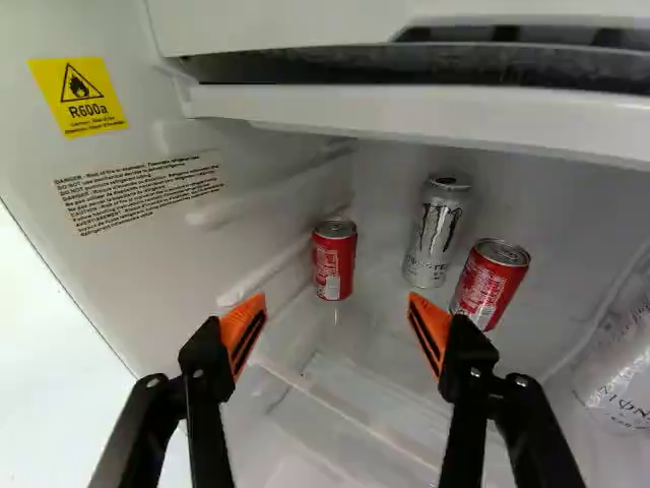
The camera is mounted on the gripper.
Q: How far back from the lens is the surface at [528, 206]?
A: approximately 30.2 centimetres
Q: Please compare the surface at [76, 114] and the small red can seen at [334, 260] and say which is nearer to the camera.
A: the surface at [76, 114]
Q: What's the distance to the tall silver can seen at [437, 232] from the camera position?
A: approximately 30.2 centimetres
Q: Is the surface at [410, 423] located more distant from the camera compared to the surface at [312, 159]?
A: yes
Q: How far does the camera sit from the surface at [480, 217]?
A: approximately 33.4 centimetres
Q: i need the depth for the surface at [434, 233]
A: approximately 30.5 centimetres
Q: Distance of the surface at [572, 209] from the lens?
A: approximately 28.2 centimetres
Q: Any idea how far the small red can seen at [334, 260] is from the surface at [410, 423]?
A: approximately 28.3 centimetres
